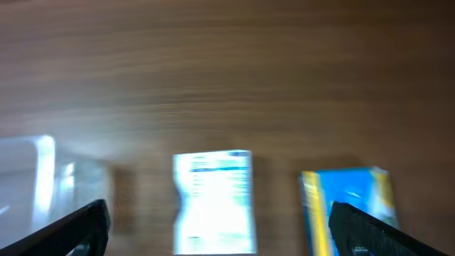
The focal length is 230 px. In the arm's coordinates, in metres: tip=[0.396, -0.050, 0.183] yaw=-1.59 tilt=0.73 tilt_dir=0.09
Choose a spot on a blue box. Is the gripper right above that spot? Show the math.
Blue box: pixel (347, 186)
Where the gripper would land: (239, 203)
Gap right in the image ≈ 0.118 m
Gap up in the image ≈ 0.018 m
Image right, in the arm's axes = (cos(yaw), sin(yaw)) = (cos(-1.59), sin(-1.59)) = (-0.019, -1.000)
Image up, in the arm's axes = (-sin(yaw), cos(yaw)) = (1.000, -0.019)
Move = gap right × image right + gap up × image up = 0.118 × (-0.019, -1.000) + 0.018 × (1.000, -0.019) = (0.016, -0.118) m
New position = tip + move = (0.396, -0.050) + (0.016, -0.118) = (0.412, -0.168) m
Distance to move = √(0.016² + (-0.118)²) = 0.119 m
Lined up (within 0.02 m)? 0.119 ≥ 0.02, so no
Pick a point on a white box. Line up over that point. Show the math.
White box: pixel (214, 203)
Where the gripper would land: (239, 203)
Gap right in the image ≈ -0.027 m
Gap up in the image ≈ -0.001 m
Image right, in the arm's axes = (cos(yaw), sin(yaw)) = (cos(-1.59), sin(-1.59)) = (-0.019, -1.000)
Image up, in the arm's axes = (-sin(yaw), cos(yaw)) = (1.000, -0.019)
Move = gap right × image right + gap up × image up = -0.027 × (-0.019, -1.000) + (-0.001) × (1.000, -0.019) = (0.000, 0.027) m
New position = tip + move = (0.396, -0.050) + (0.000, 0.027) = (0.396, -0.023) m
Distance to move = √(0.000² + 0.027²) = 0.027 m
Lined up before moving (within 0.02 m)? 0.027 ≥ 0.02, so no
